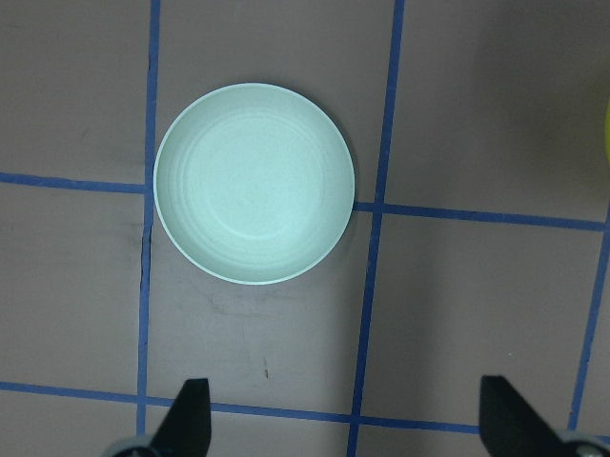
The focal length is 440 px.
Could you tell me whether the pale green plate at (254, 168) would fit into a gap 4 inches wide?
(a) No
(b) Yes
(a)
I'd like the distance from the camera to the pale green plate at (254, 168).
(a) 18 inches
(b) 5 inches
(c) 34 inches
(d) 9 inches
(a)
